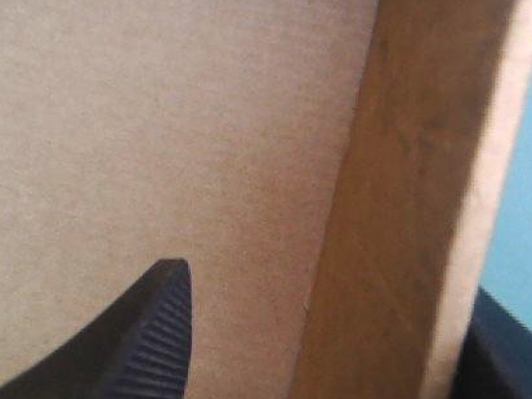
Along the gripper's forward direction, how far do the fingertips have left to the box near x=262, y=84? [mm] about 77 mm
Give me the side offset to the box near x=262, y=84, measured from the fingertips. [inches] left: 0.5 in
